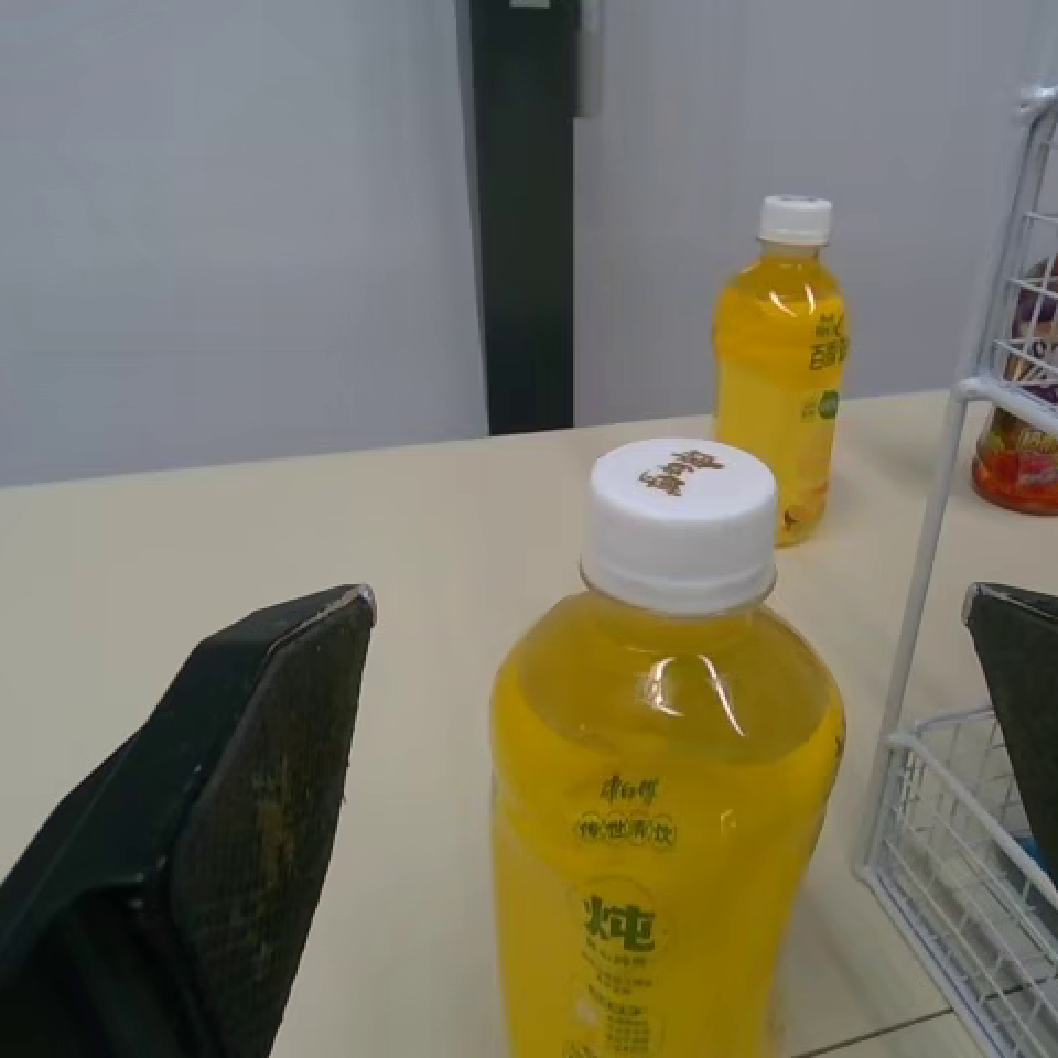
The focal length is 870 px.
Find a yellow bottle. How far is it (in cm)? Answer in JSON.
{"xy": [664, 816], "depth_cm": 13.2}
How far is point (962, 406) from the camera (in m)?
0.193
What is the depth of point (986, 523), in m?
0.451
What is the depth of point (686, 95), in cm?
61.5
